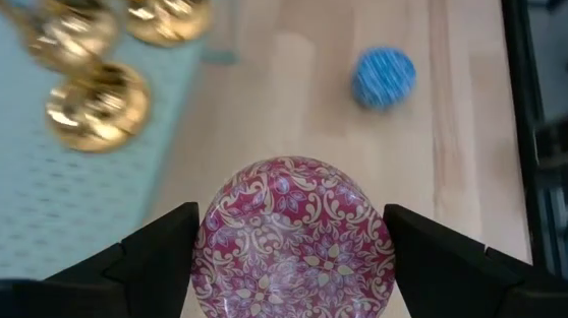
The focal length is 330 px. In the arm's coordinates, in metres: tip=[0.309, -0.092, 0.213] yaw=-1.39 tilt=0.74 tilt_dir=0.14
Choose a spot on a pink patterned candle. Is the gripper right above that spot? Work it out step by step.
Pink patterned candle: pixel (289, 248)
Going straight down, the gripper lands at: (289, 218)
Error right in the picture ≈ -0.001 m
Error up in the picture ≈ -0.012 m
Picture right, in the arm's axes = (cos(yaw), sin(yaw)) = (cos(-1.39), sin(-1.39)) = (0.180, -0.984)
Picture up, in the arm's axes = (-sin(yaw), cos(yaw)) = (0.984, 0.180)
Move = error right · picture right + error up · picture up = -0.001 · (0.180, -0.984) + (-0.012) · (0.984, 0.180) = (-0.012, -0.001) m
New position = tip + move = (0.309, -0.092) + (-0.012, -0.001) = (0.297, -0.093) m
Distance to move = √((-0.012)² + (-0.001)²) = 0.012 m
Lined up (within 0.02 m)? 0.012 < 0.02, so yes
